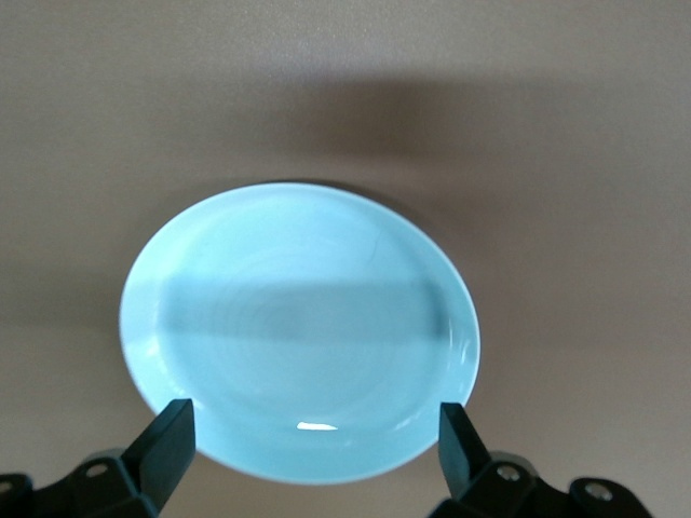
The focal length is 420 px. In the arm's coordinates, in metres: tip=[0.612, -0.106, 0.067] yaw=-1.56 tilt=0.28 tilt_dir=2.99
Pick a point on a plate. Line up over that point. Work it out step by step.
Plate: at (297, 329)
Going straight down, the gripper lands at: (333, 321)
Offset right in the image ≈ -0.019 m
Offset up in the image ≈ -0.006 m
Image right, in the arm's axes = (cos(yaw), sin(yaw)) = (cos(-1.56), sin(-1.56)) = (0.011, -1.000)
Image up, in the arm's axes = (-sin(yaw), cos(yaw)) = (1.000, 0.011)
Move = offset right * image right + offset up * image up = -0.019 * (0.011, -1.000) + (-0.006) * (1.000, 0.011) = (-0.006, 0.019) m
Target = tip + move = (0.612, -0.106) + (-0.006, 0.019) = (0.606, -0.087) m
Distance to move = sqrt((-0.006)^2 + 0.019^2) = 0.01992 m
Lined up before the move (within 0.02 m)? 0.01992 < 0.02, so yes
